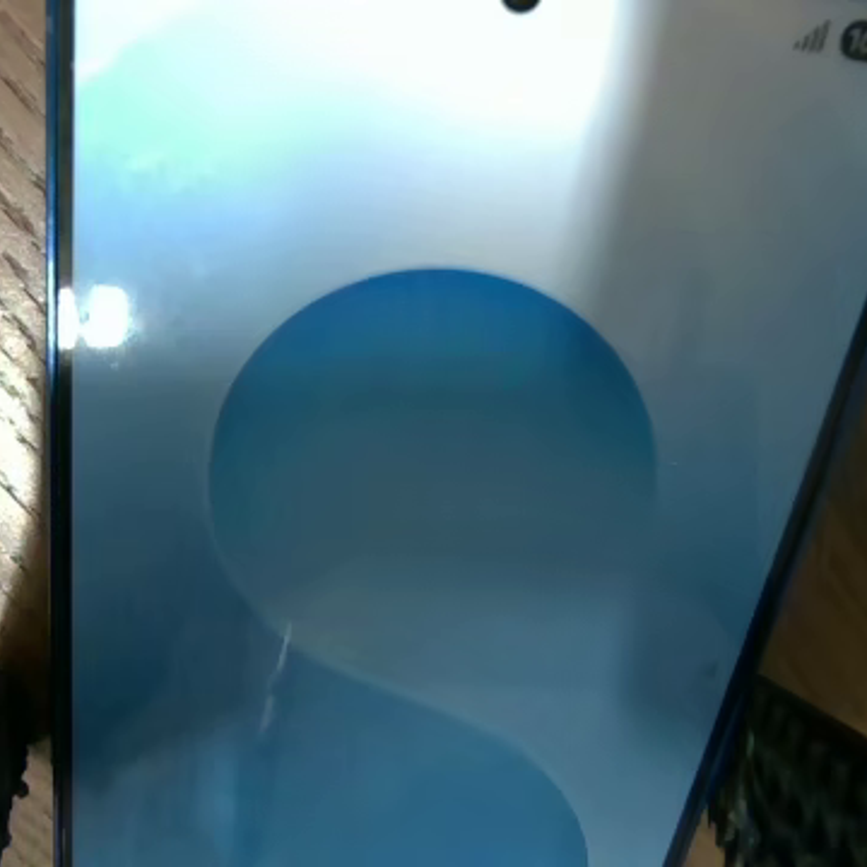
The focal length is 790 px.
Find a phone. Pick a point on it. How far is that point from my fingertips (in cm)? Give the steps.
Where the fingertips would meet: at (366, 711), depth ≈ 9.5 cm
Phone: at (482, 242), depth ≈ 7.6 cm
Ahead = object depth - fingertip depth = 7.6 - 9.5 = -1.9 cm
Right of the fingertips ≈ 1.1 cm
Down from the fingertips ≈ -5.2 cm
Total distance = √(ahead² + right² + down²) = √((-1.9)² + 1.1² + (-5.2)²) = 5.6 cm
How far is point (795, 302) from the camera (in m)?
0.078
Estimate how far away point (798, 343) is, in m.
0.080
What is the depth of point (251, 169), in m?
0.074
